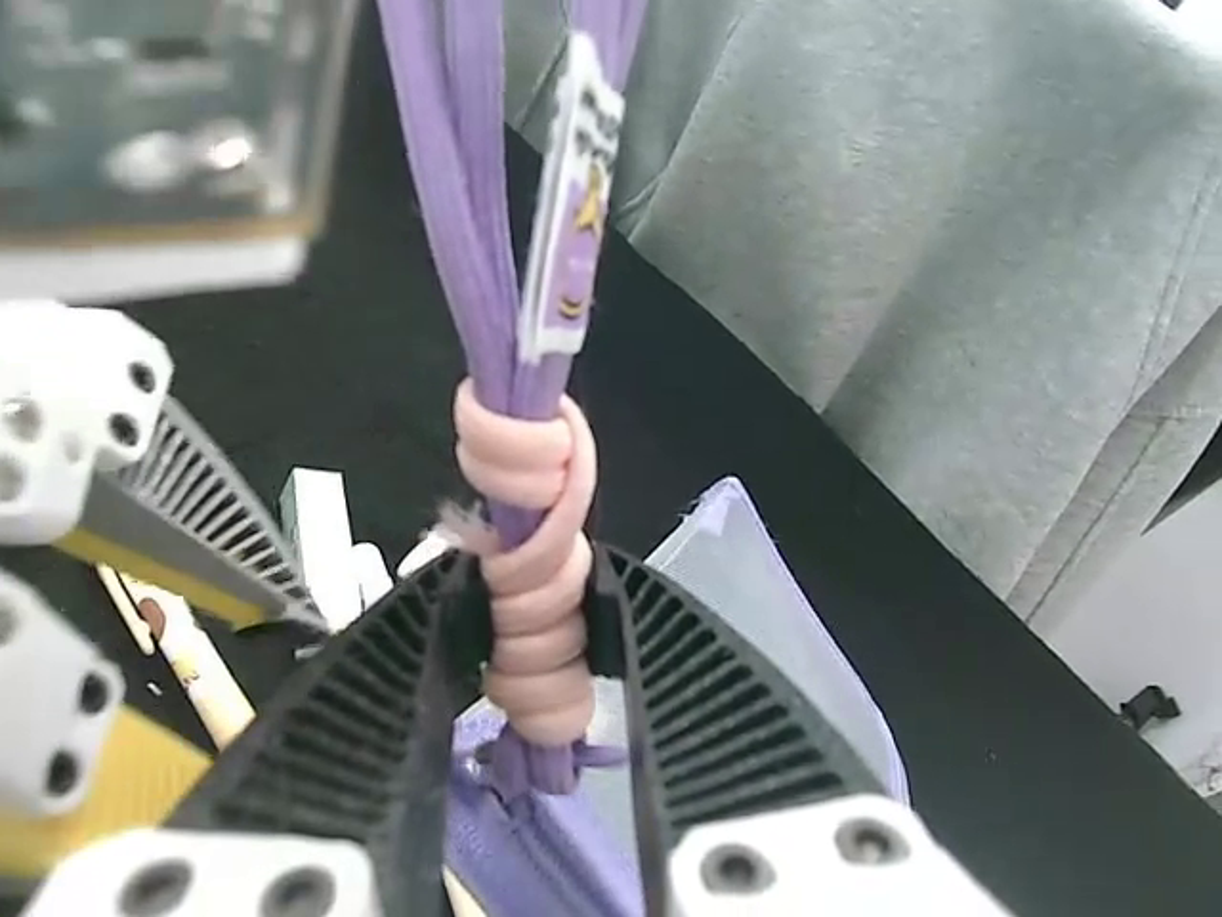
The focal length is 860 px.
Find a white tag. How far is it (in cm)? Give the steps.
Pixel: (583, 144)
Edge pixels: (547, 354), (597, 55)
Span in the image = sqrt((597 - 547)^2 + (354 - 55)^2) = 303 px
Actual span: about 3.4 cm
Distance = focal length * actual span / span in the image = 860 * 3.4 / 303 = 9.7 cm
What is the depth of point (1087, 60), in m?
0.43
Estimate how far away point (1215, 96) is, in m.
0.41
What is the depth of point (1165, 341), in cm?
47.3
